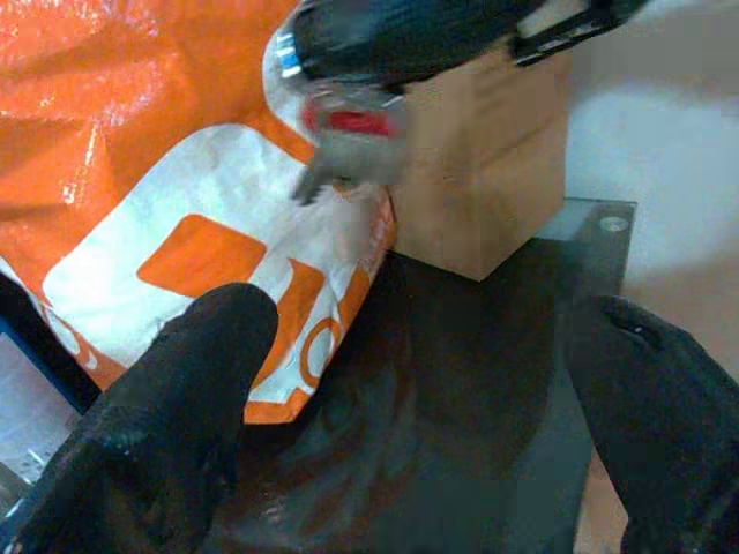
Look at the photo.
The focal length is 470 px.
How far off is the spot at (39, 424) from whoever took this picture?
Roughly 34.1 centimetres

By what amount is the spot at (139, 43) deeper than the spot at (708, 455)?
Roughly 17.8 centimetres

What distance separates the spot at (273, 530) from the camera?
Roughly 32.1 centimetres

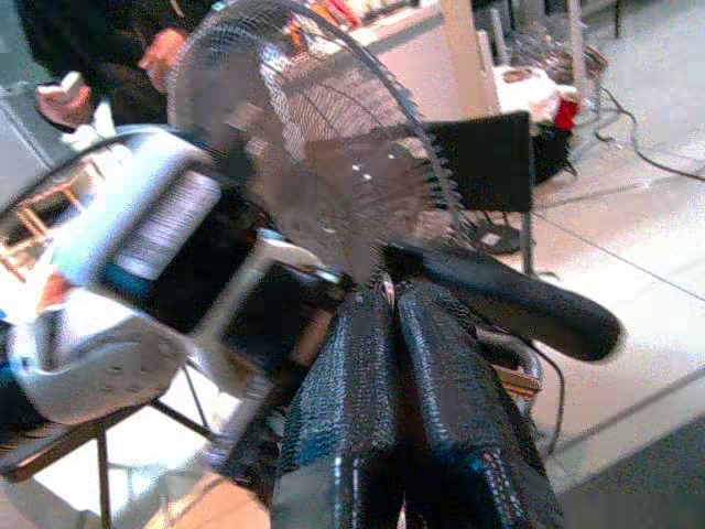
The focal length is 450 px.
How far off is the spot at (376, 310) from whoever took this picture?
Roughly 7.8 centimetres

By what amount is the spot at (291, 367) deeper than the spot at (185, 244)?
Roughly 2.3 centimetres

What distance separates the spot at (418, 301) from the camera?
Roughly 8.4 centimetres

